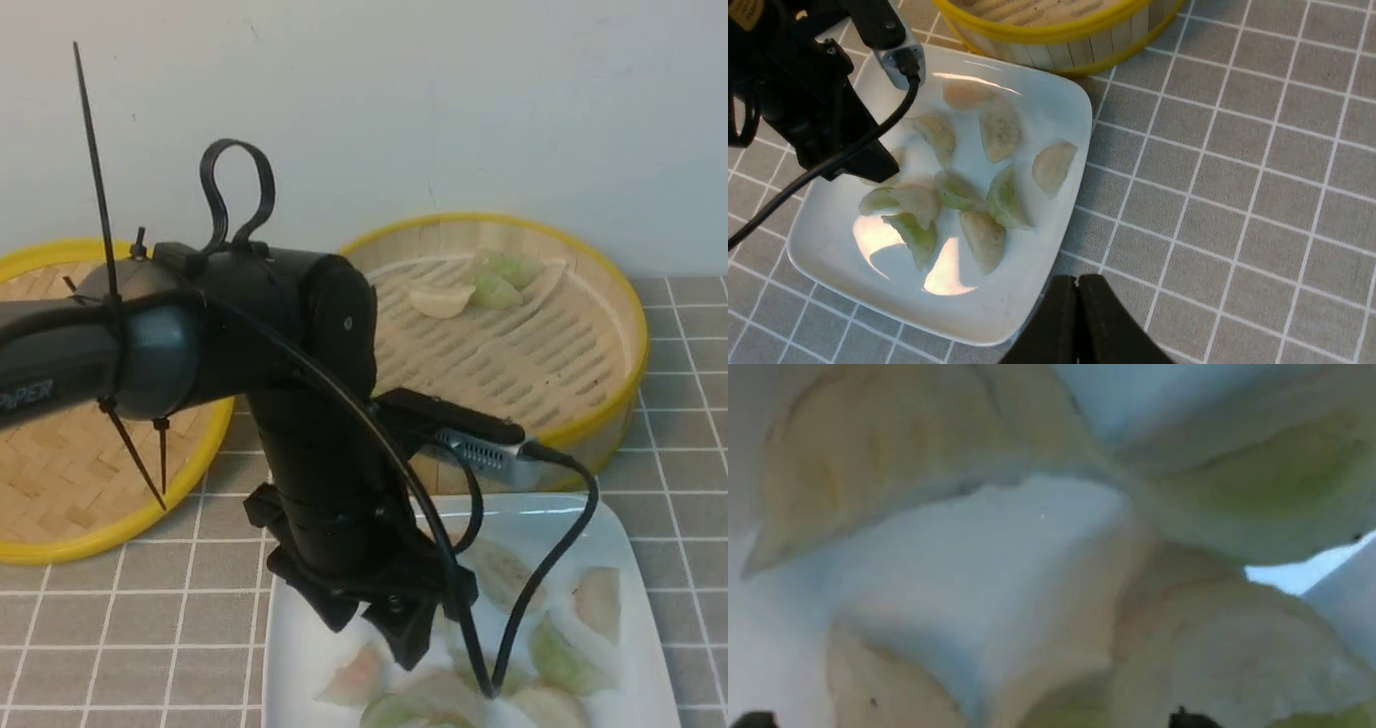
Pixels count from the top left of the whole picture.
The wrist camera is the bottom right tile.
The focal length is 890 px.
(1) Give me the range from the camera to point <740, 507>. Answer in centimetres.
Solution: Approximately 11.6 centimetres
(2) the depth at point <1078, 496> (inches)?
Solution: Approximately 5.1 inches
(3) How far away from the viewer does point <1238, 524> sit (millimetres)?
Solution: Approximately 131 millimetres
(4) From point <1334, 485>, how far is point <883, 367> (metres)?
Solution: Approximately 0.067 metres
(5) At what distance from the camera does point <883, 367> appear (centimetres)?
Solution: Approximately 10.7 centimetres
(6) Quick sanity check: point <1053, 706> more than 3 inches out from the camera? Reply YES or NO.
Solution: YES
